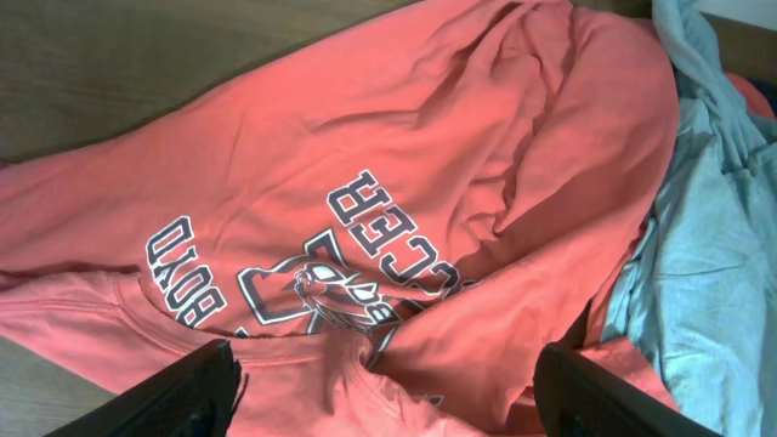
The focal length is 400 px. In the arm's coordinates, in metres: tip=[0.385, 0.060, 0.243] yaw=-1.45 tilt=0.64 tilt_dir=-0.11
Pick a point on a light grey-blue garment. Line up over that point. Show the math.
Light grey-blue garment: at (692, 308)
Going straight down, the gripper lands at: (337, 313)
Gap right in the image ≈ 0.299 m
Gap up in the image ≈ 0.005 m
Image right, in the arm's axes = (cos(yaw), sin(yaw)) = (cos(-1.45), sin(-1.45)) = (0.121, -0.993)
Image up, in the arm's axes = (-sin(yaw), cos(yaw)) = (0.993, 0.121)
Move = gap right * image right + gap up * image up = 0.299 * (0.121, -0.993) + 0.005 * (0.993, 0.121) = (0.041, -0.296) m
Target = tip + move = (0.385, 0.060) + (0.041, -0.296) = (0.426, -0.236) m
Distance to move = sqrt(0.041^2 + (-0.296)^2) = 0.299 m
Already lined up (within 0.02 m)? 0.299 >= 0.02, so no
